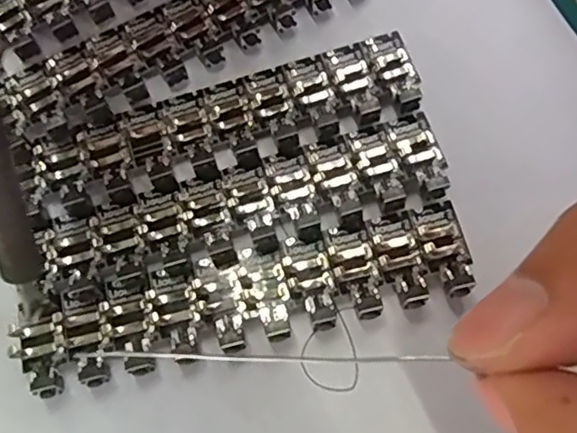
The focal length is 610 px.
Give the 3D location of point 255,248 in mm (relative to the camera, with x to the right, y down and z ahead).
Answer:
(-8, 8, 153)

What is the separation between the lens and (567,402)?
79mm

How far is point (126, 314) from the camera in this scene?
0.15 metres

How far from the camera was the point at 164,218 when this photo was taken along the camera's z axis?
15.6 cm

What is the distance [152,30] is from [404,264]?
9.2 centimetres

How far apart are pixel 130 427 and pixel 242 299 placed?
0.132ft

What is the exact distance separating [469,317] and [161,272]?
0.265 ft

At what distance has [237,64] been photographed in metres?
0.17

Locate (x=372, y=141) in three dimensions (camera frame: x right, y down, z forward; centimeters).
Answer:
(2.2, -1.9, 16.0)

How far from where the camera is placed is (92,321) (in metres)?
0.15

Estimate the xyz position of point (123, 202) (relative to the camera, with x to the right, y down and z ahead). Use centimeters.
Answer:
(-4.2, -0.4, 15.7)

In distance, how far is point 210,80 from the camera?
165mm

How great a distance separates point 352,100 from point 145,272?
0.07m

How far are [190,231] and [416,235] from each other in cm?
5.7

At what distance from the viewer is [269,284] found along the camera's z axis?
151 millimetres

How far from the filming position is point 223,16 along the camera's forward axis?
168mm

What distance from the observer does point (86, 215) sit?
15.6cm

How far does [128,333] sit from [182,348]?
1.4 centimetres
